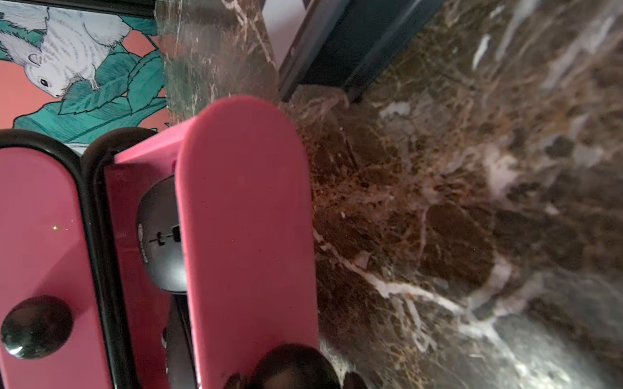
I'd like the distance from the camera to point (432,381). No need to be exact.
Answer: In this image, the depth of point (432,381) is roughly 12 centimetres.
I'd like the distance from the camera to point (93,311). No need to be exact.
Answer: In this image, the depth of point (93,311) is roughly 17 centimetres.
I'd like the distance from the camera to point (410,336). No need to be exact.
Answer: In this image, the depth of point (410,336) is roughly 13 centimetres.
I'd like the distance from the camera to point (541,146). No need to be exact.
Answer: In this image, the depth of point (541,146) is roughly 9 centimetres.
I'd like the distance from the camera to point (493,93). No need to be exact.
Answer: In this image, the depth of point (493,93) is roughly 10 centimetres.
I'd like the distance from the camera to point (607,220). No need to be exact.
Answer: In this image, the depth of point (607,220) is roughly 8 centimetres.
